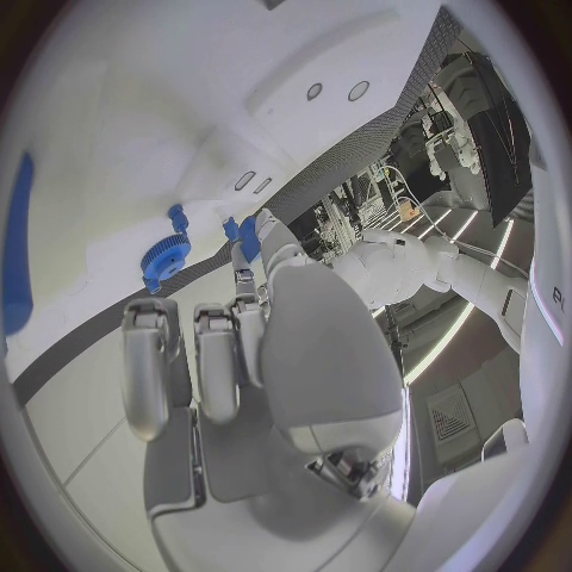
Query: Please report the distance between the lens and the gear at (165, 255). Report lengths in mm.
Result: Close to 139 millimetres.
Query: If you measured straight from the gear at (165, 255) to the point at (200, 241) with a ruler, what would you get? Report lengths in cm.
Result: Straight line: 7.3 centimetres.
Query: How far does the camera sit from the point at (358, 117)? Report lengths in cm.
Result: Estimated at 13.2 centimetres.
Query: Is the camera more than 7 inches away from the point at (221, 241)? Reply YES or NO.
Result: YES
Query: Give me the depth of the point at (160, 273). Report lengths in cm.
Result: 14.1 centimetres from the camera.
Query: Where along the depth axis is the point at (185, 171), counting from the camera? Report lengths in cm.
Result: Estimated at 8.4 centimetres.
